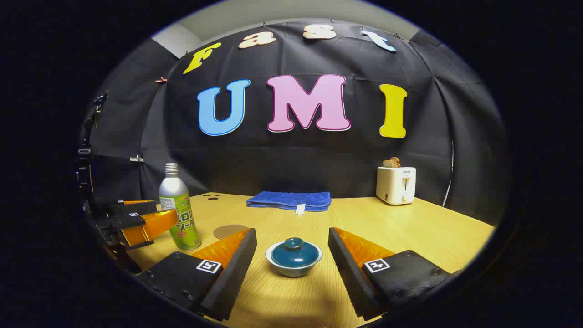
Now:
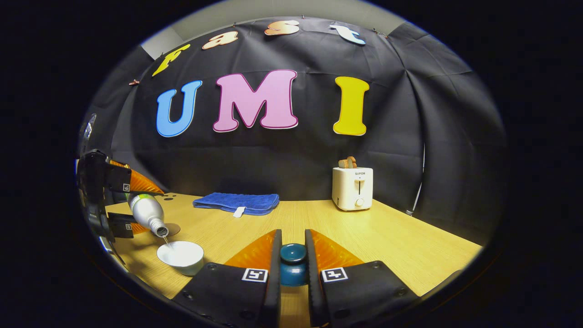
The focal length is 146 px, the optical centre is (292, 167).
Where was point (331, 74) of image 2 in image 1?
[375, 81]
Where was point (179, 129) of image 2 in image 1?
[228, 128]
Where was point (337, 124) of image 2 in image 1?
[382, 127]
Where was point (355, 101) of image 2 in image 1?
[396, 107]
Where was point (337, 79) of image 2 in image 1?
[381, 86]
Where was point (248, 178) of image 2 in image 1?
[301, 177]
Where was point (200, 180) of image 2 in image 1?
[249, 179]
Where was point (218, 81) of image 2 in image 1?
[269, 81]
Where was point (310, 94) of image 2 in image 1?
[359, 99]
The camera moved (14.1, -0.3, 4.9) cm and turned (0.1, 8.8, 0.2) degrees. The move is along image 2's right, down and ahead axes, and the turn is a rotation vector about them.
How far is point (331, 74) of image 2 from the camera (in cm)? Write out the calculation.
Match in image 1: (375, 81)
Lens distortion: too large to triangulate
Depth by eye ≈ 50.5 cm
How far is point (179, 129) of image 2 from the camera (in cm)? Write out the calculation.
Match in image 1: (228, 128)
Lens distortion: too large to triangulate
Depth by eye ≈ 53.5 cm
